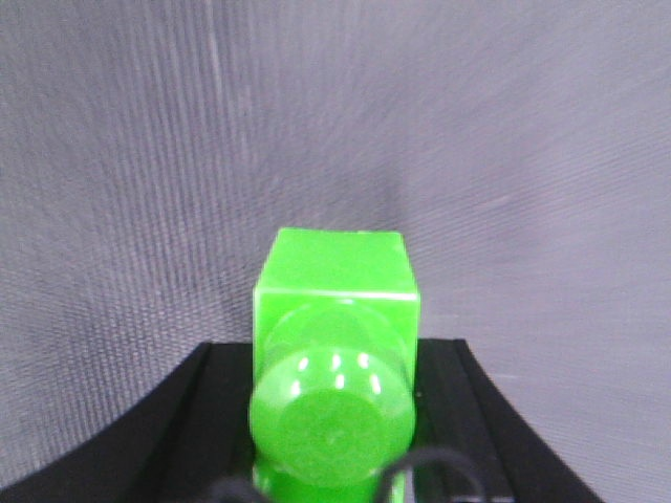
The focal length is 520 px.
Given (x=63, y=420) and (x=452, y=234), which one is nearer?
(x=452, y=234)

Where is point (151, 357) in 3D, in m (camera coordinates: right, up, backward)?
(-0.054, -0.041, -0.165)

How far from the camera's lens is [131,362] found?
0.544 ft

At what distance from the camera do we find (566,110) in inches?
5.35

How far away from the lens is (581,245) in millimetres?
145

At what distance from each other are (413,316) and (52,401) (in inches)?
5.42

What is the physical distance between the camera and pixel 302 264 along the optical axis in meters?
0.10

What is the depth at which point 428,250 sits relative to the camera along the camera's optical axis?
0.15 m

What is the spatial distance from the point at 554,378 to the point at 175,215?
126 mm

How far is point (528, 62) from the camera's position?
133mm

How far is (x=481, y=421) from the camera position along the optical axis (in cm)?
8.0

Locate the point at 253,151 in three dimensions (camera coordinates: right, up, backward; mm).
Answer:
(-19, 21, -143)

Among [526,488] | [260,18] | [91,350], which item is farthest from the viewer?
[91,350]

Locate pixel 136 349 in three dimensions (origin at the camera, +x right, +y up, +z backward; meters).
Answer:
(-0.059, -0.038, -0.164)

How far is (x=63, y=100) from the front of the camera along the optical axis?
13.7cm

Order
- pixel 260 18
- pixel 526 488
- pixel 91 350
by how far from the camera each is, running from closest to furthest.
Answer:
pixel 526 488 < pixel 260 18 < pixel 91 350

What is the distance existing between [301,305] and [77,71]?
0.304 feet

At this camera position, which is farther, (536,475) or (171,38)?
(171,38)

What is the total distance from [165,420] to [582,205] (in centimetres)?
11.9

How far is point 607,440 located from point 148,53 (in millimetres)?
181

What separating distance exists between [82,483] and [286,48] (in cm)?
10.6

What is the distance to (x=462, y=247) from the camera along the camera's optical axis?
5.90 inches
